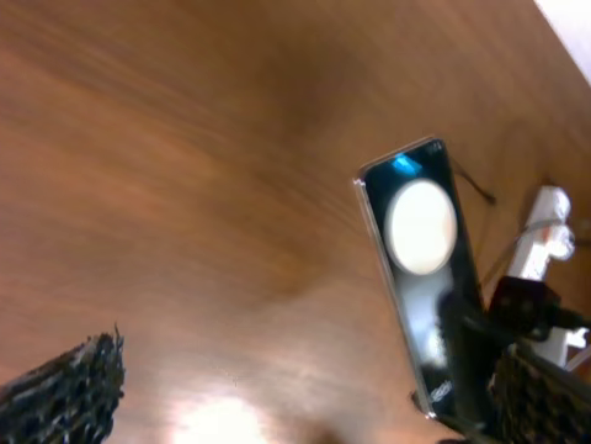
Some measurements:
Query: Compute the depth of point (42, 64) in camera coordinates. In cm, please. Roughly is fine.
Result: 31cm
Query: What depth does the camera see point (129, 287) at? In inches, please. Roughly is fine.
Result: 14in
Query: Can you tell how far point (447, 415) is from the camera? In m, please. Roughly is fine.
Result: 0.25m
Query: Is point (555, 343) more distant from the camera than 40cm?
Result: No
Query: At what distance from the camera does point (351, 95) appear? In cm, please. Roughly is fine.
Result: 44cm
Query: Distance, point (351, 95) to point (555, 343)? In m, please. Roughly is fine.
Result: 0.31m
